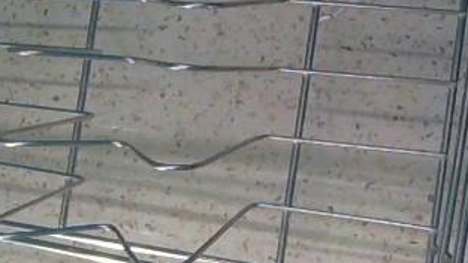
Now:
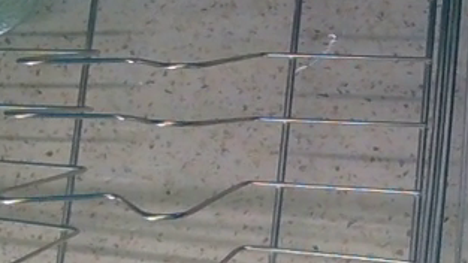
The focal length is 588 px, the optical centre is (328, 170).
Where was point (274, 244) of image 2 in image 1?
[288, 202]
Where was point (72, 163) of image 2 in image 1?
[79, 109]
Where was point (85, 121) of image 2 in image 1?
[94, 64]
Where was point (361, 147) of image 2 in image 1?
[383, 105]
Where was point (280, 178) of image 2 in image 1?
[297, 133]
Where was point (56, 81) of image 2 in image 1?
[64, 21]
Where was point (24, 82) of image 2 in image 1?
[31, 22]
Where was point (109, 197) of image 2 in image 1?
[118, 145]
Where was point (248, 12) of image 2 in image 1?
out of view
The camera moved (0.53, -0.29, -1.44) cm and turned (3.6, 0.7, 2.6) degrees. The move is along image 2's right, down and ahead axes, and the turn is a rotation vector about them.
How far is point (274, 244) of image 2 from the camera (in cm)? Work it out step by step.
In image 1: (288, 202)
Lens distortion: small
Without the rotation = (288, 202) rotated by (-3.6, -0.7, -2.6) degrees = (283, 241)
Disparity in x = 283 − 274 = 9 px, too small to triangulate
Depth by eye ≈ 29.2 cm
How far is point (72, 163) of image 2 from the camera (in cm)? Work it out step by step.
In image 1: (79, 109)
Lens distortion: small
Without the rotation = (79, 109) rotated by (-3.6, -0.7, -2.6) degrees = (70, 157)
Disparity in y = 157 − 163 = -6 px, too small to triangulate
Depth by eye ≈ 32.1 cm
